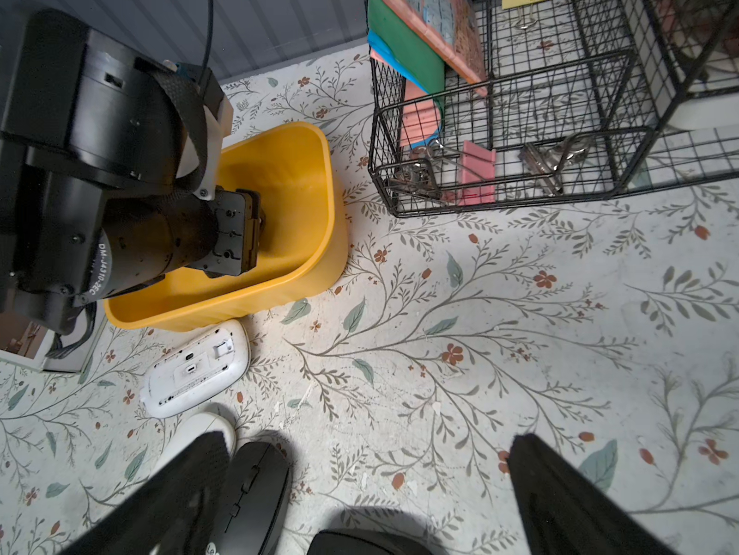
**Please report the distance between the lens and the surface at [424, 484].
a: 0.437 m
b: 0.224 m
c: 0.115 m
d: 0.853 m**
b: 0.224 m

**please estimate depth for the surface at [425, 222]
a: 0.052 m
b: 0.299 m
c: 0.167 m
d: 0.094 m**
b: 0.299 m

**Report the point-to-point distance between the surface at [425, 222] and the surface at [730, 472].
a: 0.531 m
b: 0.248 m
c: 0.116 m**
b: 0.248 m

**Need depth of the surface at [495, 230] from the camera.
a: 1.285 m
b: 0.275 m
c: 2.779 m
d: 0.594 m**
b: 0.275 m

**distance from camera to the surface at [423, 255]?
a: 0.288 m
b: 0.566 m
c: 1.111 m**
a: 0.288 m

